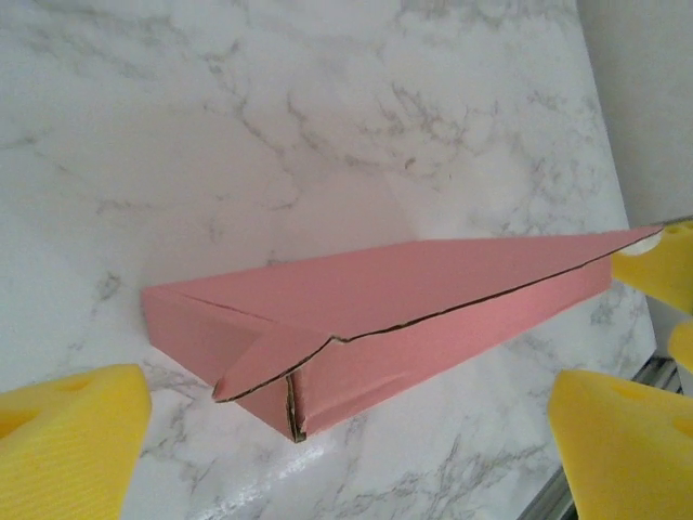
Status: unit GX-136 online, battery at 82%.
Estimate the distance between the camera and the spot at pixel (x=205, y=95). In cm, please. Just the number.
23.5

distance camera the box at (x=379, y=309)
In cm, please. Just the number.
11.5

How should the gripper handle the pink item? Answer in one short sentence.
Hold it gently so the thin cardboard doesn't crush or tear.

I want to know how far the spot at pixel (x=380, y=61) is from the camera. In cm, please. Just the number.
32.5

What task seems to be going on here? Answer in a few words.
Opening or closing a flap

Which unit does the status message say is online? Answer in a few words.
Unit GX-136

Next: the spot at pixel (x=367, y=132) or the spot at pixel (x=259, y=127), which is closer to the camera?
spot at pixel (x=259, y=127)

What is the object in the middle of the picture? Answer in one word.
Box

